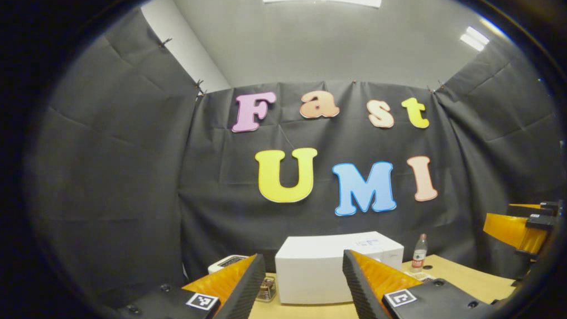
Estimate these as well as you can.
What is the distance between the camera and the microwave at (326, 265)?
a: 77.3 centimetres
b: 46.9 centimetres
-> b: 46.9 centimetres
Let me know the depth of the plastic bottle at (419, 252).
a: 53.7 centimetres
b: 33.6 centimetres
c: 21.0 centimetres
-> a: 53.7 centimetres
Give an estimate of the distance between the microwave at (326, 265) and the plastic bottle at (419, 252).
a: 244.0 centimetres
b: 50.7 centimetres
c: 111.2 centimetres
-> b: 50.7 centimetres
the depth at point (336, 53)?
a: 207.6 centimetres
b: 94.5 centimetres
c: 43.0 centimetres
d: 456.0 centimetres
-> a: 207.6 centimetres
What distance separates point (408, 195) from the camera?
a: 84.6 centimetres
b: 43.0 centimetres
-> a: 84.6 centimetres
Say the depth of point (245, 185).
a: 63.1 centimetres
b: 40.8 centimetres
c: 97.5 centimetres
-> c: 97.5 centimetres
